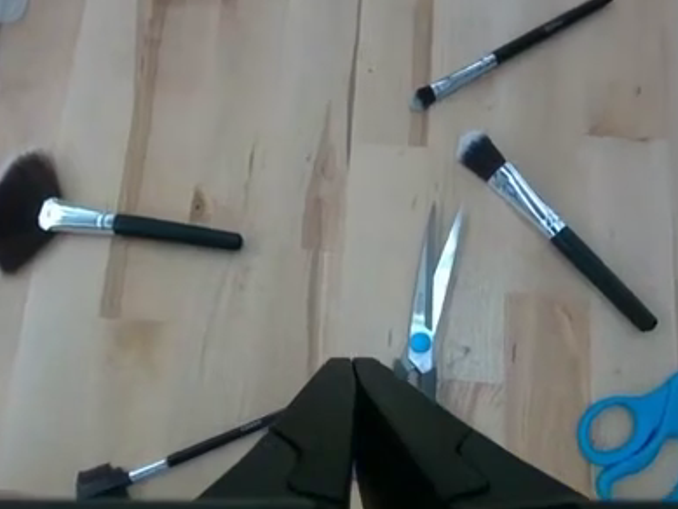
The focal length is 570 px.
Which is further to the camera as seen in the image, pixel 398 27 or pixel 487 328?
pixel 398 27

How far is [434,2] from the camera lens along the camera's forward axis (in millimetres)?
351

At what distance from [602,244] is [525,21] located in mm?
141

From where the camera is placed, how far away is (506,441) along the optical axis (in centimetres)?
28.4

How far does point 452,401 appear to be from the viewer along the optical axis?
0.290 metres

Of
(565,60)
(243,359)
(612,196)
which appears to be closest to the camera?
(243,359)

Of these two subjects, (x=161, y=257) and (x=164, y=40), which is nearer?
(x=161, y=257)

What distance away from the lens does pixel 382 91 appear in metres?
0.336

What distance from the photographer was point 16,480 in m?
0.280

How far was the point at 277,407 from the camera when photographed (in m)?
0.289

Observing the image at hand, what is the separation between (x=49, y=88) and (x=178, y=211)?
0.391 ft

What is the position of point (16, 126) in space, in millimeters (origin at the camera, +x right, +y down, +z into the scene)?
(-197, -78, 333)

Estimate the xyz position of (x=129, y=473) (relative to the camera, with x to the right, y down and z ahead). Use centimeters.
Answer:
(-10.8, 11.3, 27.9)

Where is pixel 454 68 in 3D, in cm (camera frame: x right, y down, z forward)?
(6.6, -10.8, 34.0)

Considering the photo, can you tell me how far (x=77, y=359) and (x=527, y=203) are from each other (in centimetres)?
25.8

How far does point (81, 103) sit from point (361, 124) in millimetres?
170

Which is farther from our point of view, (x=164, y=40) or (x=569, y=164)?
(x=164, y=40)

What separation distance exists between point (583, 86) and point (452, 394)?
19.1 cm

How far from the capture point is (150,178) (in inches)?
12.72

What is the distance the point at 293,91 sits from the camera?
0.337 metres

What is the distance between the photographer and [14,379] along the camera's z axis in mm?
293

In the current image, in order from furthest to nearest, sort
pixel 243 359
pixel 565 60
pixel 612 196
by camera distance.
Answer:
pixel 565 60, pixel 612 196, pixel 243 359

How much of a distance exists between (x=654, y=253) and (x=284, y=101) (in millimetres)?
219
